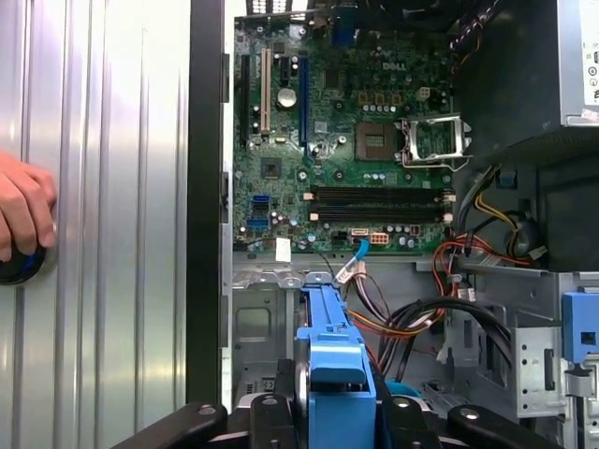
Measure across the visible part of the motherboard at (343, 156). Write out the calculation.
Actual span ≈ 23.1 cm
Edge pixels: (343, 250), (345, 35)
Span in the image = √((345 - 343)² + (250 - 35)²) = 215 px
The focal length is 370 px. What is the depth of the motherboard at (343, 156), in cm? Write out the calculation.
Distance = focal length · actual span / span in the image = 370 · 23.1 / 215 = 39.8 cm
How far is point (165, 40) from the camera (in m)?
0.40
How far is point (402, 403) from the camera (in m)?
0.11
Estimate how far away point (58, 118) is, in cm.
38.7
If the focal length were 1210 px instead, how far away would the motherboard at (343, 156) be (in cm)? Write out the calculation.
Distance = focal length · actual span / span in the image = 1210 · 23.1 / 215 = 130.0 cm
